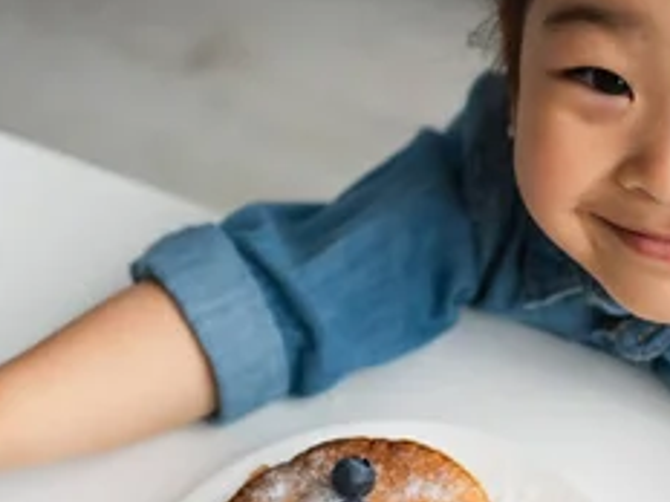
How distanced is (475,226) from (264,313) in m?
0.13

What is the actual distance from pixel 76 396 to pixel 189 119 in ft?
4.86

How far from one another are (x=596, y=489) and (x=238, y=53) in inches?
64.6

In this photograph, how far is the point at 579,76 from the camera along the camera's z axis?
0.75 meters

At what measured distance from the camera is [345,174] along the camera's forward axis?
2.19 meters

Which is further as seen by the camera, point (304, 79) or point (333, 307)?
point (304, 79)

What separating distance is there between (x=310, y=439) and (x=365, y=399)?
2.0 inches

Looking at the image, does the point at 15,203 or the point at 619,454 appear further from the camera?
the point at 15,203

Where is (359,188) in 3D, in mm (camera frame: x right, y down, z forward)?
(14, -35, 937)

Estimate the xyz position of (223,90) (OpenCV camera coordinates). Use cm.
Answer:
(-16, -23, 233)

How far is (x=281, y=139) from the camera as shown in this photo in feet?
7.38

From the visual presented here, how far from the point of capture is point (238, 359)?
86cm

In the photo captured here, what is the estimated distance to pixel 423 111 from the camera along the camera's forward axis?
224 centimetres

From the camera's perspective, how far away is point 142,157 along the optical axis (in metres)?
2.26

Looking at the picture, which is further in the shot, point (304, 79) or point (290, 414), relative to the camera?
point (304, 79)

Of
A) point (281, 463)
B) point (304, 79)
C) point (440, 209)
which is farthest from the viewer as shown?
point (304, 79)

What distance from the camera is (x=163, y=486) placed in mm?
848

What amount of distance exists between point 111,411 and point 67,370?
0.03m

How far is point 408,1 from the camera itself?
2.40 metres

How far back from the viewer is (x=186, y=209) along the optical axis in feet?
3.20

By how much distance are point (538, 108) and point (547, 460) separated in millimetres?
188

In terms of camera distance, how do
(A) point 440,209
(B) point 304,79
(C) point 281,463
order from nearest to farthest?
(C) point 281,463 → (A) point 440,209 → (B) point 304,79

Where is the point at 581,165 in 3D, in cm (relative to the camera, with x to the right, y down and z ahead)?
(11, -4, 75)
